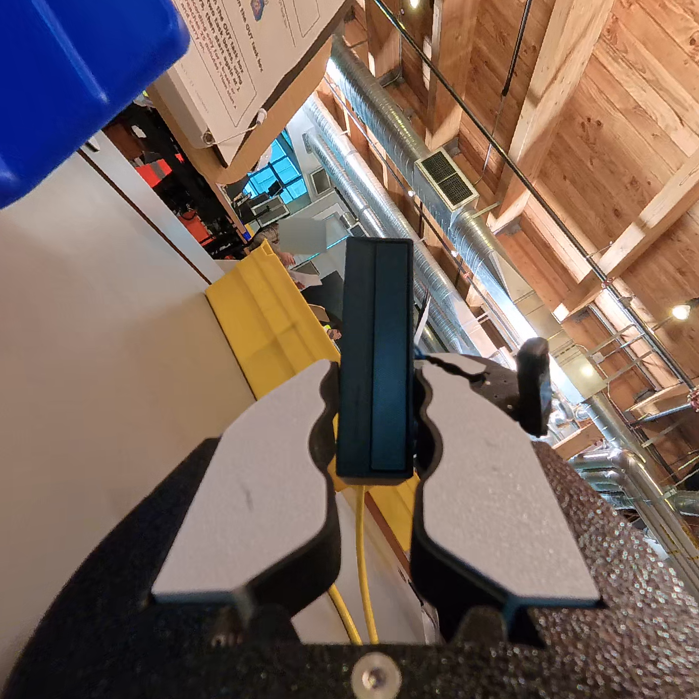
the dark switch seen at (377, 362) camera range (cm):
13
camera-to-point (23, 280) distance (cm):
19
nearer the camera, point (105, 572) or point (524, 366):
point (105, 572)
point (315, 367) range from camera (cm):
12
